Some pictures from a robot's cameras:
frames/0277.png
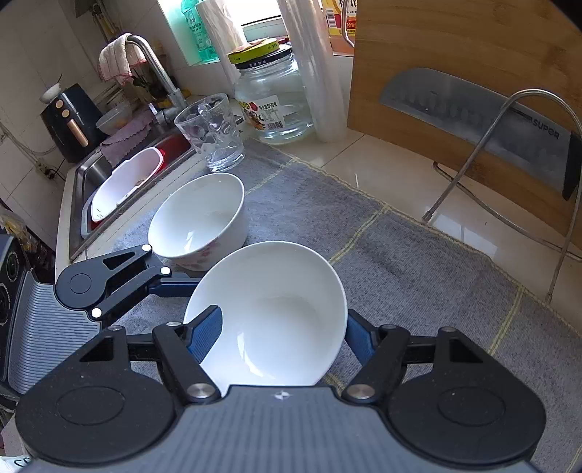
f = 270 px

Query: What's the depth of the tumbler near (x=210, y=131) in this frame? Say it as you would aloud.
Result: thirty-two centimetres
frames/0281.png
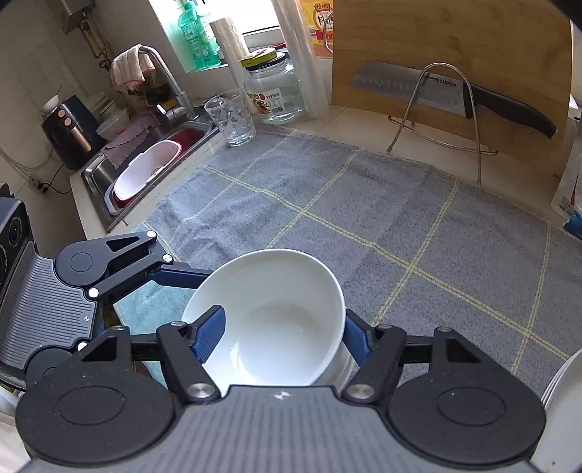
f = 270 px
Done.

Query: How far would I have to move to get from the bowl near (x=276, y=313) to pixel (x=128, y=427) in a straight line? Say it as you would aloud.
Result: thirteen centimetres
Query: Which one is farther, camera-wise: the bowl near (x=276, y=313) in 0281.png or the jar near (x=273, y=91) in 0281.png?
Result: the jar
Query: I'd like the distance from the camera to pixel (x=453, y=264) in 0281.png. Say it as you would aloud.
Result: twenty-four centimetres
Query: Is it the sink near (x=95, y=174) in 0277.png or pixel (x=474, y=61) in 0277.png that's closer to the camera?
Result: pixel (x=474, y=61) in 0277.png
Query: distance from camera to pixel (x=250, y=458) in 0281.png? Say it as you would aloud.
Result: four centimetres
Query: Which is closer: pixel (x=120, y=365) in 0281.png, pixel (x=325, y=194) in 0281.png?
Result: pixel (x=120, y=365) in 0281.png
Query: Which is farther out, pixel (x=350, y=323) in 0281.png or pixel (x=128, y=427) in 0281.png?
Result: pixel (x=350, y=323) in 0281.png
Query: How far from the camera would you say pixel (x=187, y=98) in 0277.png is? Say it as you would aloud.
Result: seventy-seven centimetres
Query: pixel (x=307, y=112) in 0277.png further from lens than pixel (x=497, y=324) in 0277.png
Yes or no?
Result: yes
